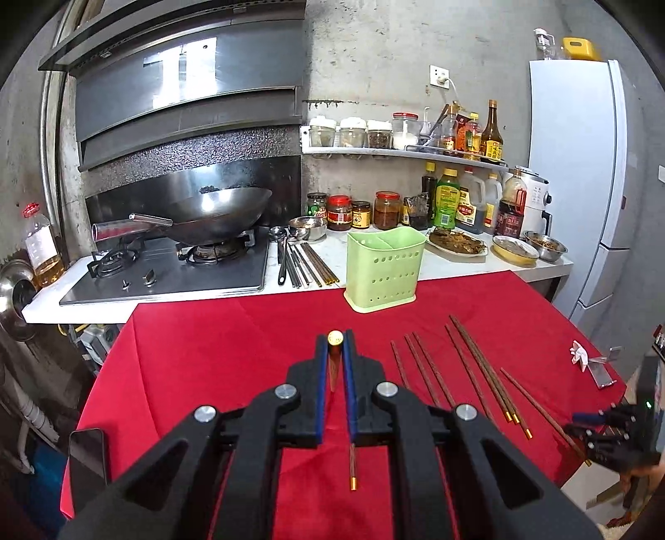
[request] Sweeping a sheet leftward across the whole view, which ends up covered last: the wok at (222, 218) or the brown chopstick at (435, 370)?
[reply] The wok.
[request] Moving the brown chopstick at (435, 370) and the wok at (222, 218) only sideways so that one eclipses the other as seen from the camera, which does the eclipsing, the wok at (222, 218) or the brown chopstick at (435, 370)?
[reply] The brown chopstick.
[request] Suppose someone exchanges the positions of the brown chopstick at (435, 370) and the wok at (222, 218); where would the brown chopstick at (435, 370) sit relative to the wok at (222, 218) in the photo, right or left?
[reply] Left.
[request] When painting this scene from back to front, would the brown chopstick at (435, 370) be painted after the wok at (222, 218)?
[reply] Yes.
